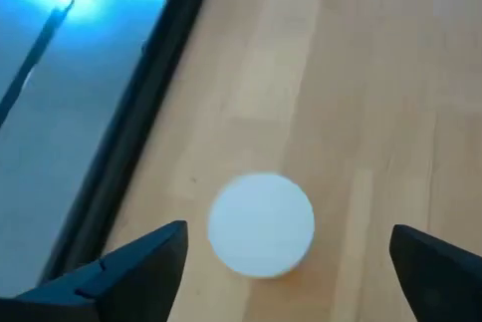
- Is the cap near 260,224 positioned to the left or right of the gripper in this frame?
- left
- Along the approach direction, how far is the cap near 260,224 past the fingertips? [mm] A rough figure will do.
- 22 millimetres
